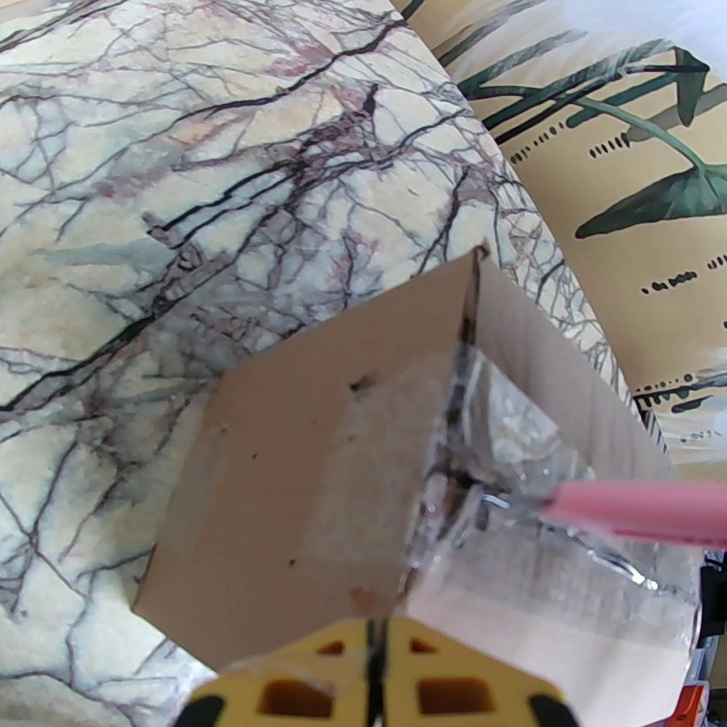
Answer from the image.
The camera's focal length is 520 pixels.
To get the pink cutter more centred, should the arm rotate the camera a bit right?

Yes.

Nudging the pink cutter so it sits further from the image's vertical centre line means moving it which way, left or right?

Right.

